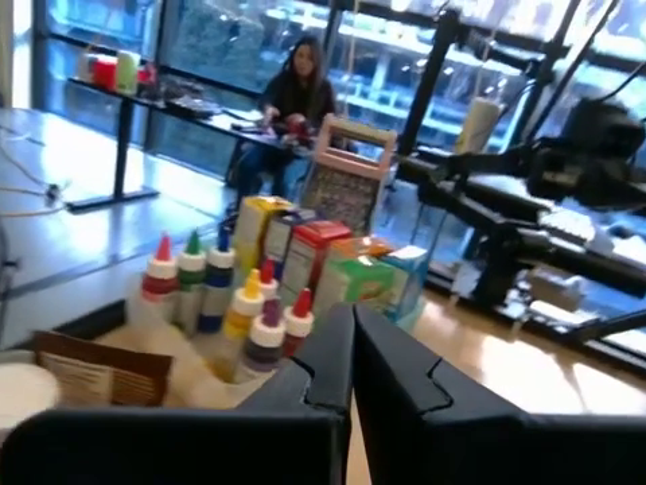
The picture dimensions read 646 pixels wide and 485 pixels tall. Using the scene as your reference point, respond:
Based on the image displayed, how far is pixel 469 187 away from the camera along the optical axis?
86.2cm

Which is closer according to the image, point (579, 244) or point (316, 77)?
point (579, 244)

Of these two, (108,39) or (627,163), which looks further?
(108,39)

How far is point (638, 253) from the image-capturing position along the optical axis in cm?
116.8

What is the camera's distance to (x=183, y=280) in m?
0.43

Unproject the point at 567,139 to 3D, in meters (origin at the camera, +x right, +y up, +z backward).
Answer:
(0.346, 0.146, -0.628)

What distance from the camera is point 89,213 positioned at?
2.72m

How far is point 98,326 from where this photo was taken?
1.401 feet

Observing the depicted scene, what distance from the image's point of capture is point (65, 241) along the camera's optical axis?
2.31 meters

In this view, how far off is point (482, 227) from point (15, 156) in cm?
367.5

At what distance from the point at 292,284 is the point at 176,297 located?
5.91 inches

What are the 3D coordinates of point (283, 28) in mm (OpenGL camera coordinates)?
(-330, 1754, -3578)

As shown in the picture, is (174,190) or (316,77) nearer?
(316,77)

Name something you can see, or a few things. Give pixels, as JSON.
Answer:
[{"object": "bottles", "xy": [226, 299]}]

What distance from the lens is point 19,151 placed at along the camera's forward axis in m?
3.35

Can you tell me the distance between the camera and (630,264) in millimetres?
1061

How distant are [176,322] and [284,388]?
41.8cm

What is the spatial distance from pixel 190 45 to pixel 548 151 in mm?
3965
